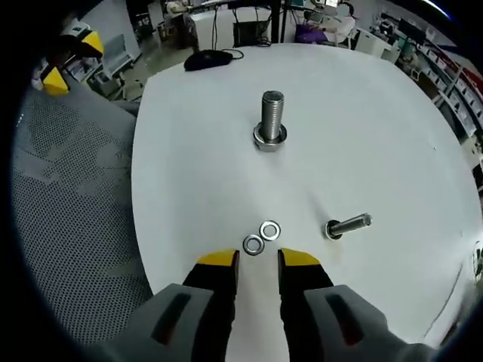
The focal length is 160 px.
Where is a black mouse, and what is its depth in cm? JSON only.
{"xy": [204, 59], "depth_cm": 26.2}
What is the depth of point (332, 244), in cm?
13.2
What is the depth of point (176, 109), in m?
0.220
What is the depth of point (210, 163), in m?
0.174
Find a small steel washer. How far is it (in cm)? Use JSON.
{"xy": [269, 222], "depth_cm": 14.4}
